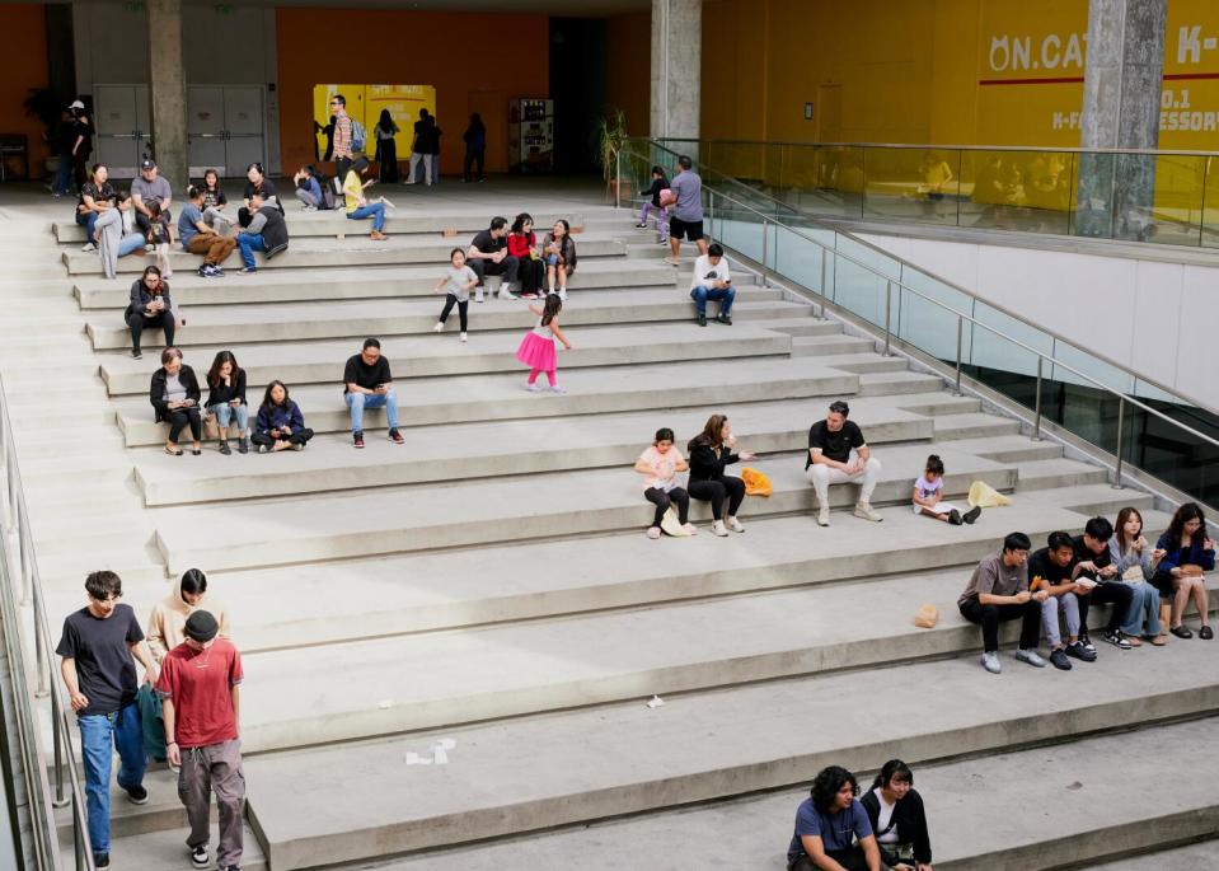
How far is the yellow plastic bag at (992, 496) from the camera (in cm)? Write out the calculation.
Edge pixels: (972, 482), (1008, 505)
Physical size ≈ 39.4 cm
Size in pixels = √((1008 - 972)² + (505 - 482)²) = 43 px
Focal length ≈ 1420 px
Depth = focal length × physical size / size in pixels = 1420 × 39.4 / 43 = 1301.1 cm
